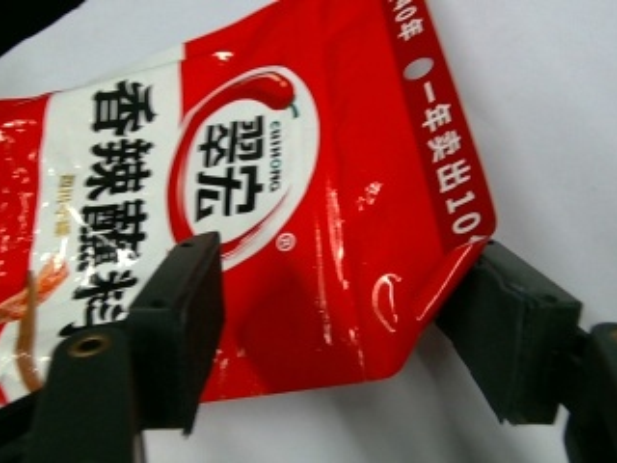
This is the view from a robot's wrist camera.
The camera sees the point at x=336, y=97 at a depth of 135 millimeters.
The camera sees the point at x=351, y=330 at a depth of 99 millimeters.
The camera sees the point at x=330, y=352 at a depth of 99 millimeters.
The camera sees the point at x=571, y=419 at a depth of 67 millimeters.
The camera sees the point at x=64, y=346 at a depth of 62 millimeters.
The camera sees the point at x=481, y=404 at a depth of 105 millimeters.
